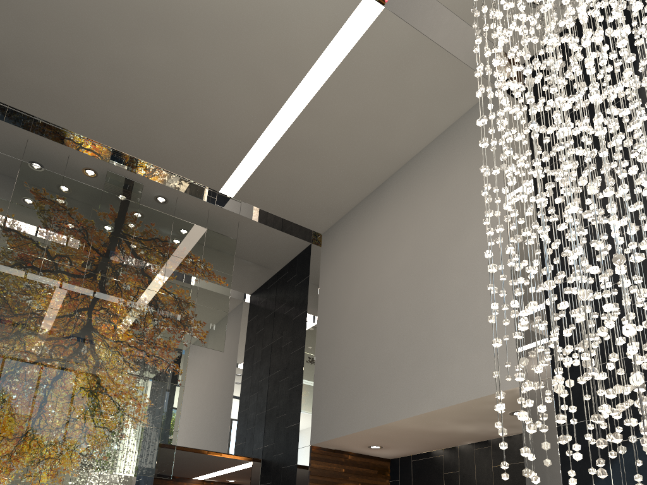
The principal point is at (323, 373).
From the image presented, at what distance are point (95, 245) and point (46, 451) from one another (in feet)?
8.23

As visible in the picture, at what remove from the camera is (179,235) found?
7.18m

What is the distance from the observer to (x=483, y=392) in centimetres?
467

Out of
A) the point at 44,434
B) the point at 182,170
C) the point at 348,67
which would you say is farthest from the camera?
the point at 182,170

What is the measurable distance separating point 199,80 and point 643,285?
14.9 ft

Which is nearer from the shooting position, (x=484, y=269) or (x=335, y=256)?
(x=484, y=269)

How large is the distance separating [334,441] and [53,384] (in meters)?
3.23

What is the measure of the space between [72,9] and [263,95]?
1.84 metres

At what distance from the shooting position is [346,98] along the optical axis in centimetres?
563

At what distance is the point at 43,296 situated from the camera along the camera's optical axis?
6.06 m

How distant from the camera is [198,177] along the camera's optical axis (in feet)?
22.7

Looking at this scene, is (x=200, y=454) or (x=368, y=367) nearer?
(x=368, y=367)

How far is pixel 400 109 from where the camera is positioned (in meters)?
5.74

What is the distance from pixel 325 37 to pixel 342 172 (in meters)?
1.81

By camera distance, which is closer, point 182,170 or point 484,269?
point 484,269

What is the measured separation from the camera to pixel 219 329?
7.15m

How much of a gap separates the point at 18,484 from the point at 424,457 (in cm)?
462

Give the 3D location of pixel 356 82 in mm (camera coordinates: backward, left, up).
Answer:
(-5443, -331, 2908)

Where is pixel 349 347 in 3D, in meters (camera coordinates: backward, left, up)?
(-6.67, -0.31, 0.32)

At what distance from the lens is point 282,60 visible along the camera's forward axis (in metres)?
5.24

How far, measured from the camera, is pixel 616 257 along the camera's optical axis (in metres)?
2.06

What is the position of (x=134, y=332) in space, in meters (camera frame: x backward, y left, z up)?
(-6.52, 2.26, 0.49)

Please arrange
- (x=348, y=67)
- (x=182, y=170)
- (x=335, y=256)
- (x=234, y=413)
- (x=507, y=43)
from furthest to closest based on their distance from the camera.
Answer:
(x=234, y=413) → (x=335, y=256) → (x=182, y=170) → (x=348, y=67) → (x=507, y=43)
